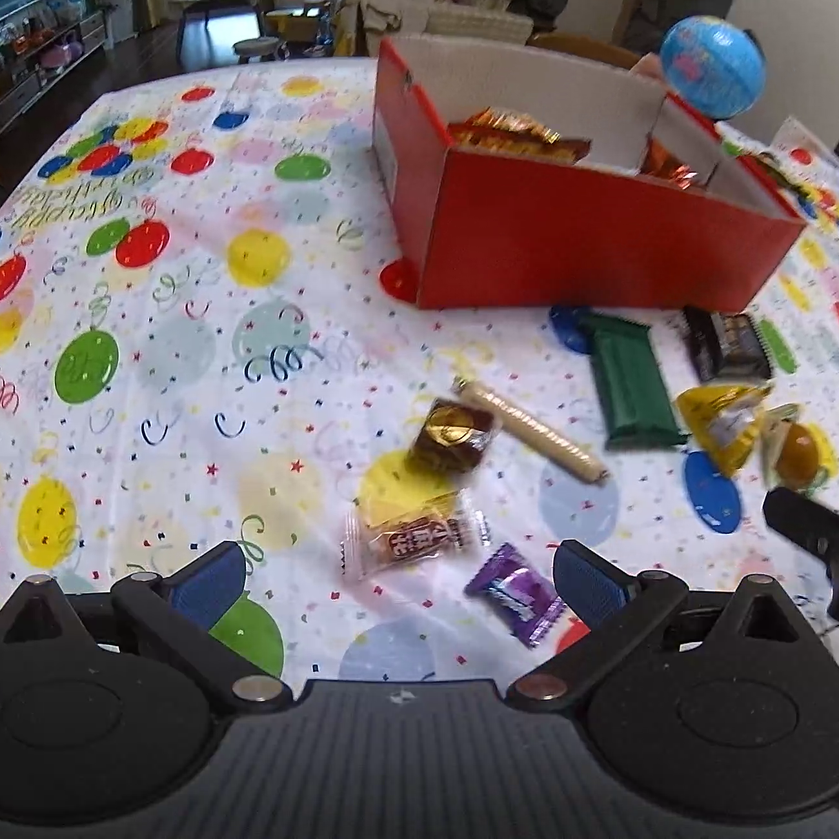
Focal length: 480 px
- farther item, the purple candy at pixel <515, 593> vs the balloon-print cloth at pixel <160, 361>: the balloon-print cloth
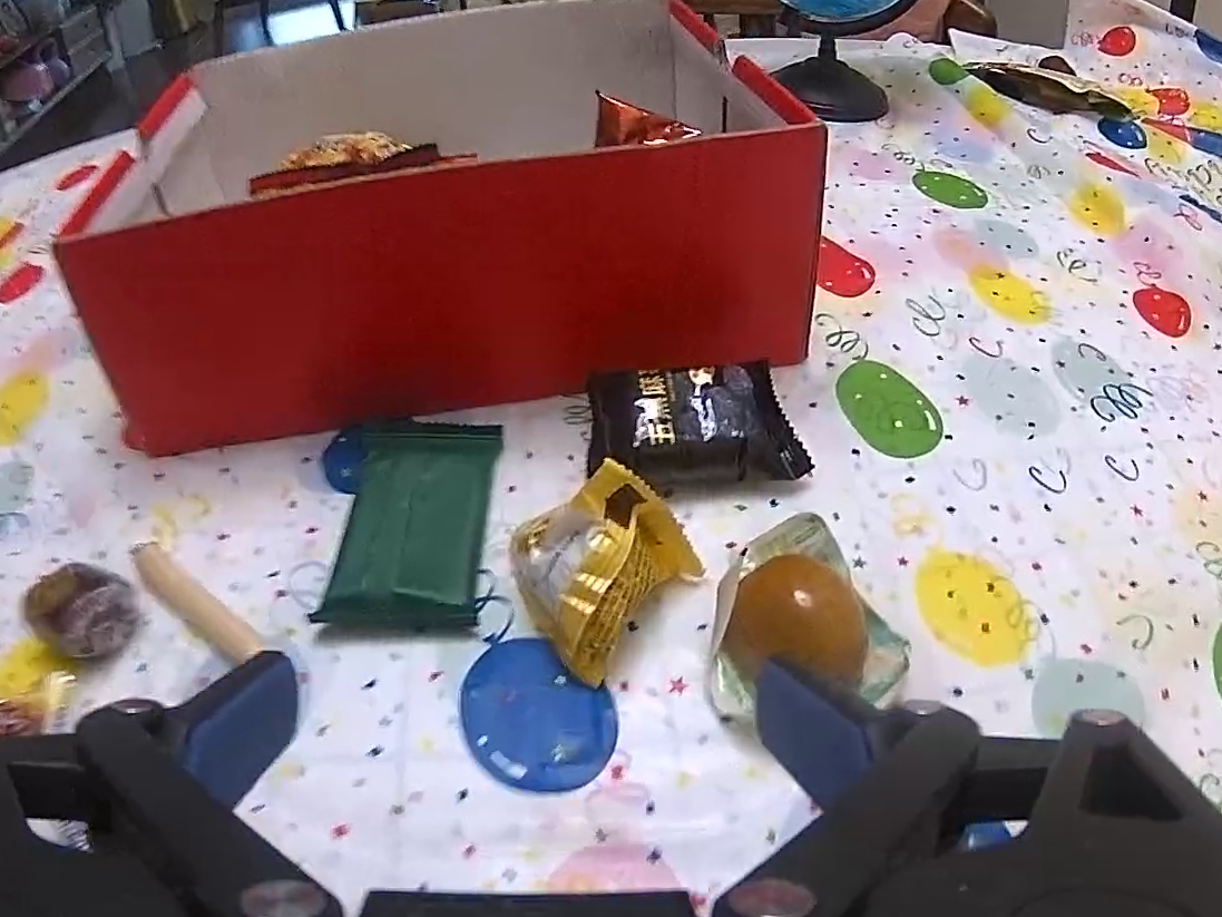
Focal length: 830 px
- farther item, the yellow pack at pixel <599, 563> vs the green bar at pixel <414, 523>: the green bar
